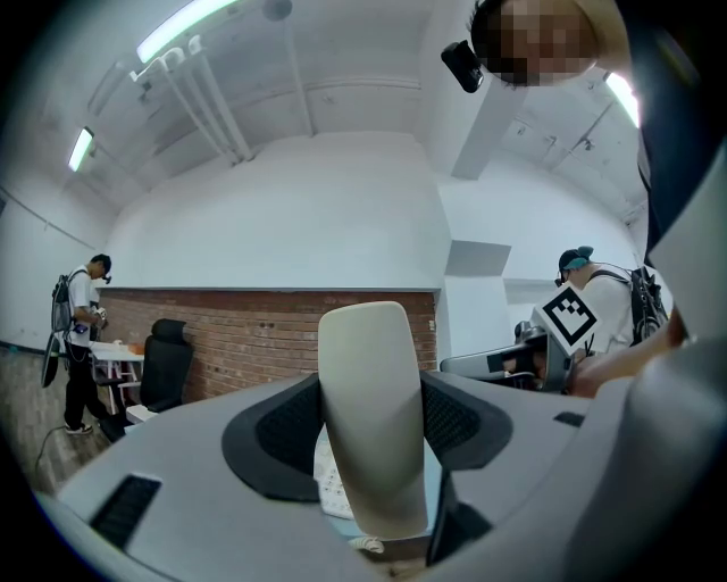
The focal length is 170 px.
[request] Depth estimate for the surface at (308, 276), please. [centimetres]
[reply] Roughly 99 cm.
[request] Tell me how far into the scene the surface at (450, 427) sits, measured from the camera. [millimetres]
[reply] Maybe 67 mm.
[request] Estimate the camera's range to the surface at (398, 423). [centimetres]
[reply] About 9 cm.
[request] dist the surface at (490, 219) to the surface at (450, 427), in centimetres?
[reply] About 117 cm.
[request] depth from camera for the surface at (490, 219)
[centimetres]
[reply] Its depth is about 86 cm.
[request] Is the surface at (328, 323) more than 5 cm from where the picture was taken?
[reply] Yes.
